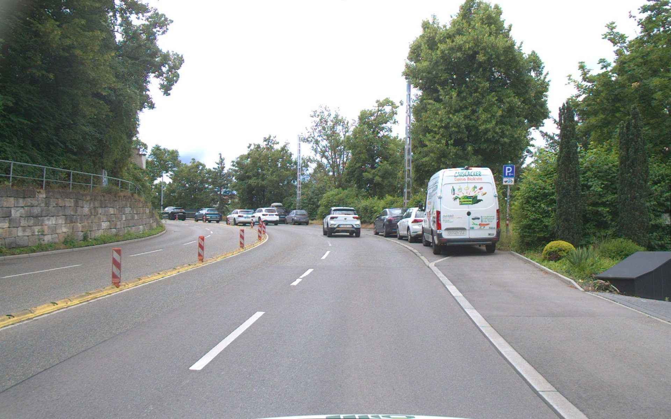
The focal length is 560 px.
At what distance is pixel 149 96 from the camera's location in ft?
99.4

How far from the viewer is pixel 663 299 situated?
9978 mm

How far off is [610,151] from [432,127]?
18.5 metres

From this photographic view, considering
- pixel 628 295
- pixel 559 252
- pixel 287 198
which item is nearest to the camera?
pixel 628 295

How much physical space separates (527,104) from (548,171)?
806 inches

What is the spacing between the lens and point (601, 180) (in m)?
15.5

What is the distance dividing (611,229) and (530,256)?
224 centimetres

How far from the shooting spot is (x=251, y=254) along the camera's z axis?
18894 mm

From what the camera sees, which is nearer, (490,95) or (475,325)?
(475,325)

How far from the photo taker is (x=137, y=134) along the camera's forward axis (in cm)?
3244

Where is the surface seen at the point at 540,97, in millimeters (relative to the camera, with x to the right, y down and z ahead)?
(12437, -6446, 35247)

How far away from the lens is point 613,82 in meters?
17.6

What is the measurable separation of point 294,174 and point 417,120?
3308 cm

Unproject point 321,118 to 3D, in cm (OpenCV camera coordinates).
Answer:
(-231, -980, 6608)

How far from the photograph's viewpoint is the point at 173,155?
176 feet

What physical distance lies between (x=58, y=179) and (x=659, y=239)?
22.5m

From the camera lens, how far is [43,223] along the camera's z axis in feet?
63.9

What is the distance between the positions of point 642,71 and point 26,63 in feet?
63.8

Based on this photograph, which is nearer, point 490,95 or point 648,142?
point 648,142

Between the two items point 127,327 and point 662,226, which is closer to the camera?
point 127,327

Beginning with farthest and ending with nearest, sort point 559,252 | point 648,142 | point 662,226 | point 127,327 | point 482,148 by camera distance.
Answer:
point 482,148 → point 662,226 → point 648,142 → point 559,252 → point 127,327

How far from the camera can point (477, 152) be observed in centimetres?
3665

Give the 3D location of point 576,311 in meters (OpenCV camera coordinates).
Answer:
(3.46, 1.48, 8.27)
